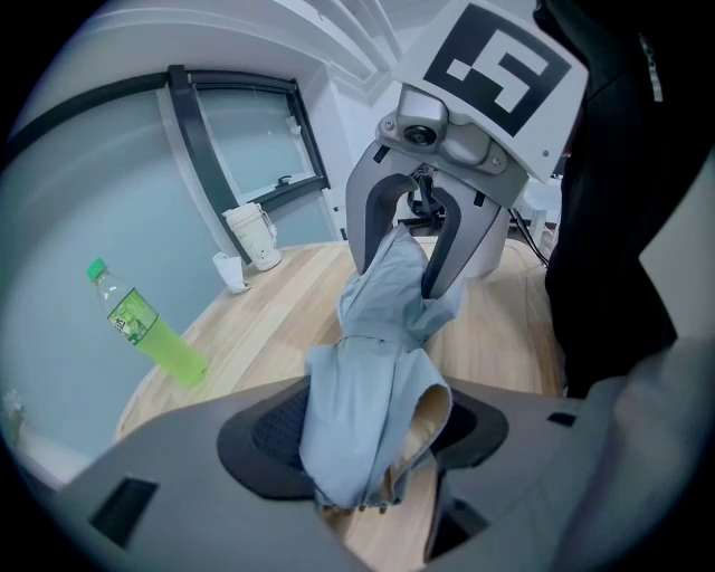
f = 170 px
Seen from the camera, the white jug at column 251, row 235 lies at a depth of 373 millimetres.
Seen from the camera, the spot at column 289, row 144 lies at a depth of 944 millimetres.
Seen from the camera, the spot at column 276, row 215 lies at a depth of 936 millimetres.
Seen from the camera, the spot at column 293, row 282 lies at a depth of 349 millimetres.
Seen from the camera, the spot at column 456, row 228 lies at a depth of 103 millimetres.
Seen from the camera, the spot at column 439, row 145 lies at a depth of 73 millimetres.
